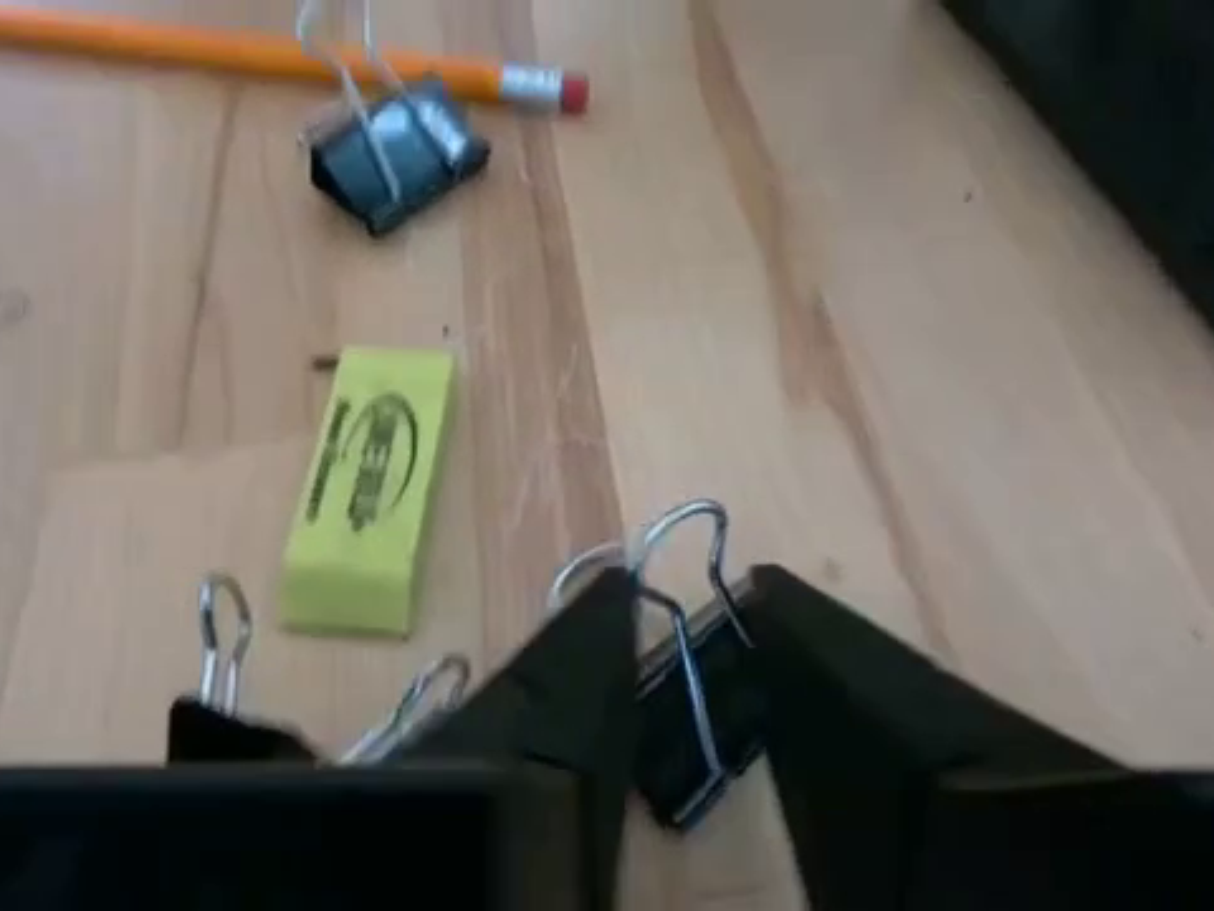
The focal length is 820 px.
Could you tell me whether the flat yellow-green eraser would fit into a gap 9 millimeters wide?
No.

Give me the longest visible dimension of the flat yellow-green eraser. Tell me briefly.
Estimated 49 millimeters.

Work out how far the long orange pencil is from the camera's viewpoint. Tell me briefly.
Looks like 186 millimeters.

